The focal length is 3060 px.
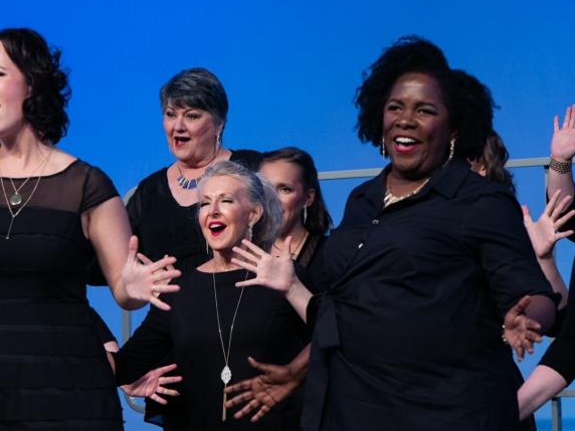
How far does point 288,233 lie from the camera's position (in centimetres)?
1042

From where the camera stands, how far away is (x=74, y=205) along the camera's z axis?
768 centimetres

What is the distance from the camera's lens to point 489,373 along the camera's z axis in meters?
7.06

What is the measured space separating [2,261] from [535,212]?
4.41 m

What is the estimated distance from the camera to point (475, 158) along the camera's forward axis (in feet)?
25.6

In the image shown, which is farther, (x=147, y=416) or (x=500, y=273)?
(x=147, y=416)

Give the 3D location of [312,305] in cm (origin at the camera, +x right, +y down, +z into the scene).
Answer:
(6, 23, 792)

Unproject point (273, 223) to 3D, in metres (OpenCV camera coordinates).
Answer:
(-0.04, 0.02, 9.30)

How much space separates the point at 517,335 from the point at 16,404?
4.49 feet

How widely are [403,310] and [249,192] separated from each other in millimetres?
2201

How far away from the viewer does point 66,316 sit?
758cm

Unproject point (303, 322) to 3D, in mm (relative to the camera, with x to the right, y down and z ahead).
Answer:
(46, 316, 8969)

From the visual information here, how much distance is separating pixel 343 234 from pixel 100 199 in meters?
0.63

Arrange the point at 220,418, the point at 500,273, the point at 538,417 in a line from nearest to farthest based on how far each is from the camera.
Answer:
the point at 500,273 < the point at 220,418 < the point at 538,417

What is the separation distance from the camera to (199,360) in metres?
8.92

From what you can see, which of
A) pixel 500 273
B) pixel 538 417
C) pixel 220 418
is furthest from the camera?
pixel 538 417

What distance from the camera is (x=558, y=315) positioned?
30.2 feet

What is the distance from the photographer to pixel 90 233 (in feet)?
25.5

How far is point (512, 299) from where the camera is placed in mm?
6936

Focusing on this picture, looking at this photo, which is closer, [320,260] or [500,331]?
[500,331]

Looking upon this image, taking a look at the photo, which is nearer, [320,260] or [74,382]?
[74,382]

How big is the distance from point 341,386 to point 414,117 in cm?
72

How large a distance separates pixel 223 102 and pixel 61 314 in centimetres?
363
